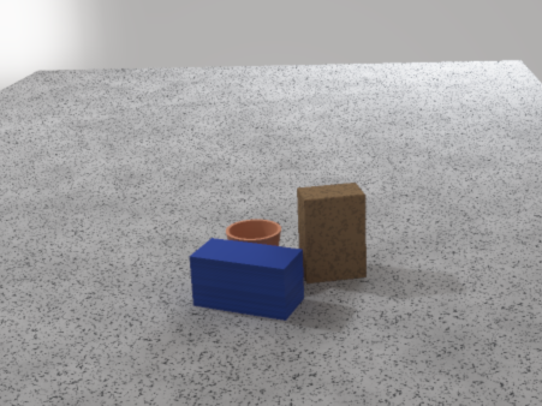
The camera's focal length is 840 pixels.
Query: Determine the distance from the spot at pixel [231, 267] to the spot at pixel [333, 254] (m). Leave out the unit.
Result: 0.101
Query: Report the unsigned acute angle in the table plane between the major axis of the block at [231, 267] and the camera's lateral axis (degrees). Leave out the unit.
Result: 23
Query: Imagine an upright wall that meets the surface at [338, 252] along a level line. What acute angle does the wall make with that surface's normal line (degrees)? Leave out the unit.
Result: 90
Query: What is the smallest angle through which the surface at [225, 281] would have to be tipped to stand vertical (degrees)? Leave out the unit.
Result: 0
